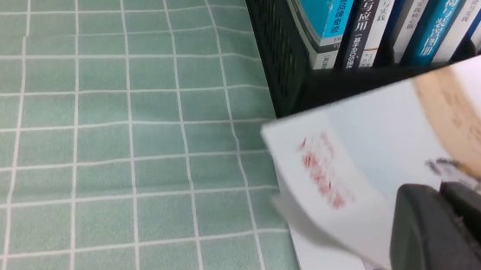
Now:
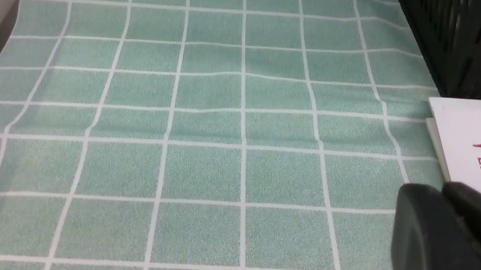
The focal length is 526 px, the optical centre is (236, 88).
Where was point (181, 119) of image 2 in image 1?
[83, 173]
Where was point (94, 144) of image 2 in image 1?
[15, 209]
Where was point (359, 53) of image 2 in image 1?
[221, 89]
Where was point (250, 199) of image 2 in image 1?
[142, 239]
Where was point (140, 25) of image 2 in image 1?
[36, 76]
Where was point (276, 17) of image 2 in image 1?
[154, 57]
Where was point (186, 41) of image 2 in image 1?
[79, 91]
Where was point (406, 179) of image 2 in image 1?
[250, 206]
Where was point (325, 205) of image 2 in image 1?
[195, 235]
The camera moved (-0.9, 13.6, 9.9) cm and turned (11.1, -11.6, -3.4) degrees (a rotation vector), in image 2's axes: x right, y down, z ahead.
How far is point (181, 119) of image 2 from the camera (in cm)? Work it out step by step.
In image 1: (83, 173)
Lens distortion: small
Corrected for the turn = (83, 173) rotated by (-11.1, 11.6, 3.4) degrees = (181, 271)
Disparity in y = 271 − 119 = 152 px
Pixels from centre = 271 − 88 = 183 px
Depth = (focal length × move down − pixels from centre × move ahead) / disparity = (526 × 13.6 − 183 × 9.9) / 152 = (7153.6 − 1811.7) / 152 = 5341.9 / 152 = 35.1 cm
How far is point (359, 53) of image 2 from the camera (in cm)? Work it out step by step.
In image 1: (221, 89)
Lens distortion: small
Corrected for the turn = (221, 89) rotated by (-11.1, 11.6, 3.4) degrees = (326, 196)
Disparity in y = 196 − 53 = 143 px
Pixels from centre = 196 − 88 = 108 px
Depth = (focal length × move down − pixels from centre × move ahead) / disparity = (526 × 13.6 − 108 × 9.9) / 143 = (7153.6 − 1069.2) / 143 = 6084.4 / 143 = 42.5 cm
